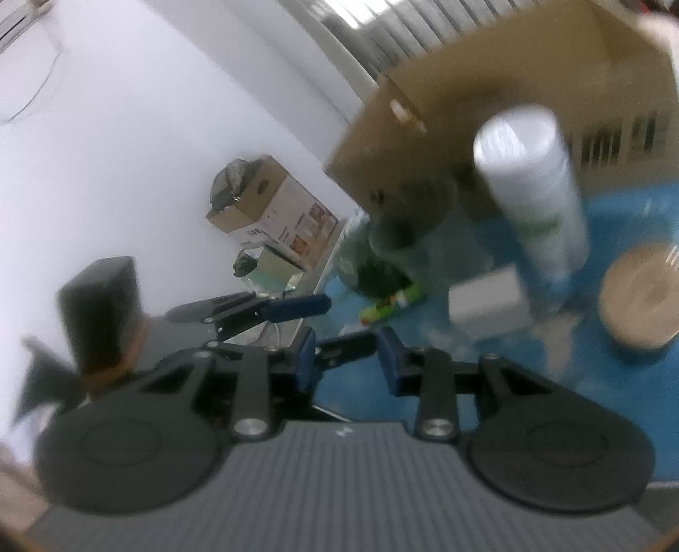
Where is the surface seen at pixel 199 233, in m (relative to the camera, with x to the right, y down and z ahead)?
(-0.827, -0.193, 1.667)

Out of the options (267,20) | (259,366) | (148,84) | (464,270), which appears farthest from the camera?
(148,84)

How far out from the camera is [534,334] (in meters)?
0.19

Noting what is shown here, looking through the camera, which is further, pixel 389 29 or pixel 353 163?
pixel 389 29

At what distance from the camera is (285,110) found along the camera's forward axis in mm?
1221

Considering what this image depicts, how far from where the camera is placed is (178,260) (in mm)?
1616

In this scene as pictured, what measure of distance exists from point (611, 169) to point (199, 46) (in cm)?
136.4

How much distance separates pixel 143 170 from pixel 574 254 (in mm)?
1850

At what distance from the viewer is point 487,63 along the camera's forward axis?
12.91 inches

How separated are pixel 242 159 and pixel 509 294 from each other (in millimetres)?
1624

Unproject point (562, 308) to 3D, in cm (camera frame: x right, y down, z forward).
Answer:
(15.3, 2.9, 18.6)

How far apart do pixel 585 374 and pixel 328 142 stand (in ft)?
4.56

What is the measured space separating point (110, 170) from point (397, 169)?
5.719 feet

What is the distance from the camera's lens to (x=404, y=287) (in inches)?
10.92

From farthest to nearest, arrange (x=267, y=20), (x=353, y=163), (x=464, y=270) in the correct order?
(x=267, y=20) → (x=353, y=163) → (x=464, y=270)

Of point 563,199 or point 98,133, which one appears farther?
point 98,133

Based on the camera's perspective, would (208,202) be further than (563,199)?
Yes

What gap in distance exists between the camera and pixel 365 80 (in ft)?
4.24

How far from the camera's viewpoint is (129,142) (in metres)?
1.35

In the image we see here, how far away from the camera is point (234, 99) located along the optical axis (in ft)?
3.82

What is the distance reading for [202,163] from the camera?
1620 mm

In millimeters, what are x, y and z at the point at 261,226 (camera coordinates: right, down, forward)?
(-392, -195, 1449)

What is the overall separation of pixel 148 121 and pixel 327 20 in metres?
1.13
